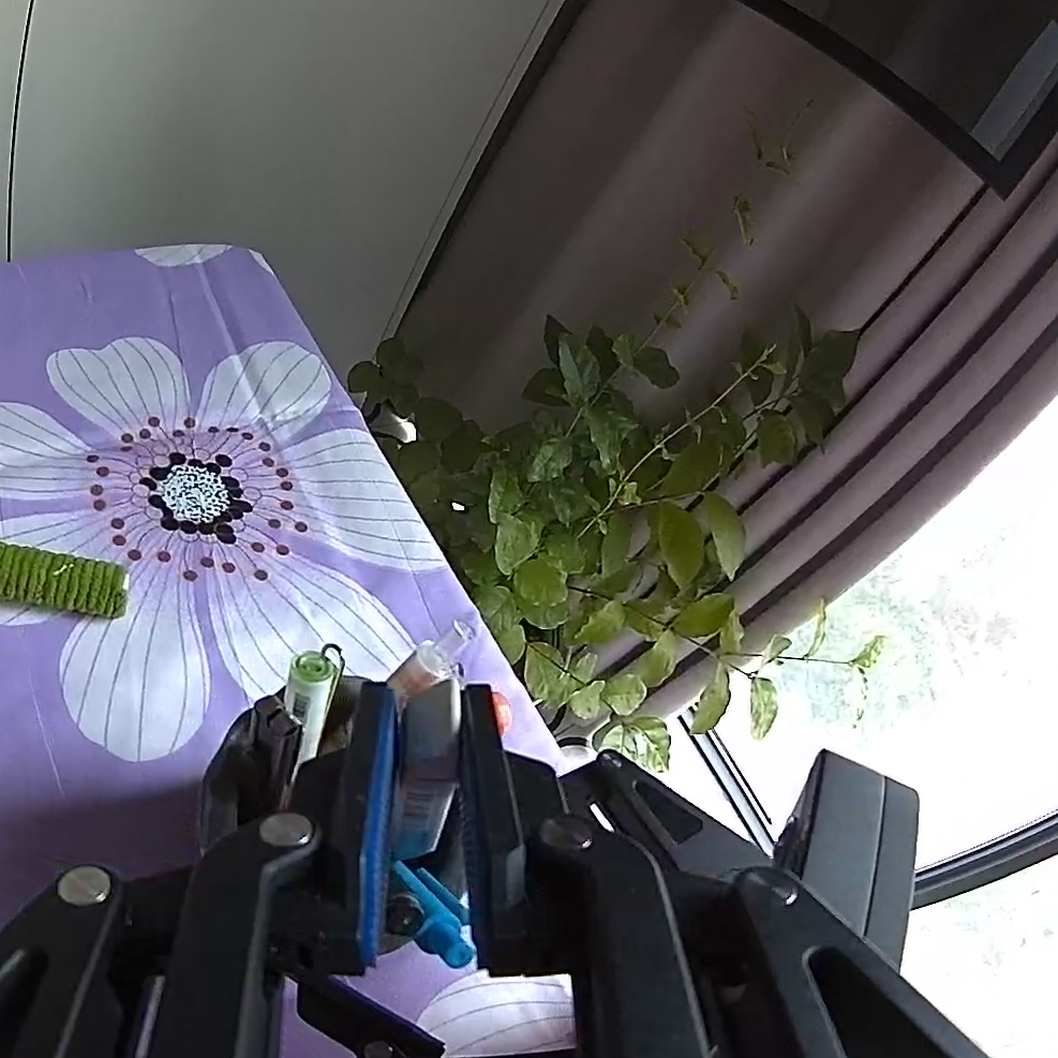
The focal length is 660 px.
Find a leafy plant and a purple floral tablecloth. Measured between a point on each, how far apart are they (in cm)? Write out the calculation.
Leafy plant: at (601, 504), depth ~ 56.7 cm
Purple floral tablecloth: at (1, 696), depth ~ 20.7 cm
Difference across the image ~ 32.6 cm
Depth difference = 56.7 - 20.7 = 36.0 cm
Straight-line distance = sqrt(difference across the image**2 + depth difference**2) = sqrt(32.6**2 + 36.0**2) = 48.6 cm
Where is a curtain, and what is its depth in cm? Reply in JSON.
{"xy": [967, 289], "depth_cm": 40.0}
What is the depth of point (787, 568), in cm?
61.4
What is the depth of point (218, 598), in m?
0.27
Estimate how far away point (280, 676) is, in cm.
26.4
